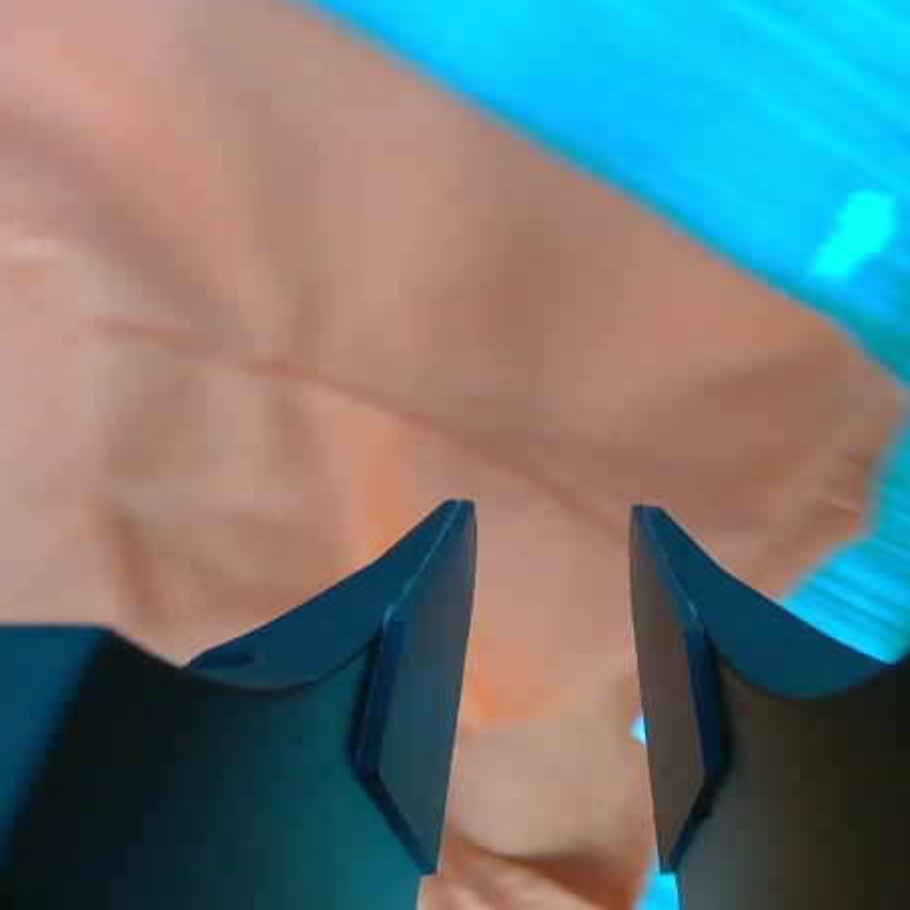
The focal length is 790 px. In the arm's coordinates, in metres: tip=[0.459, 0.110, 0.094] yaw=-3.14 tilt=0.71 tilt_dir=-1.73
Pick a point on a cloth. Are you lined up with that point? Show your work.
Cloth: pixel (259, 299)
Spot straight below the gripper: (518, 451)
Error right in the picture ≈ -0.068 m
Error up in the picture ≈ 0.040 m
Picture right, in the arm's axes = (cos(yaw), sin(yaw)) = (cos(-3.14), sin(-3.14)) = (-1.000, -0.002)
Picture up, in the arm's axes = (-sin(yaw), cos(yaw)) = (0.002, -1.000)
Move = error right · picture right + error up · picture up = -0.068 · (-1.000, -0.002) + 0.040 · (0.002, -1.000) = (0.068, -0.040) m
Target = tip + move = (0.459, 0.110) + (0.068, -0.040) = (0.527, 0.070) m
Length of the move = √(0.068² + (-0.040)²) = 0.079 m
Lined up (within 0.02 m)? 0.079 ≥ 0.02, so no
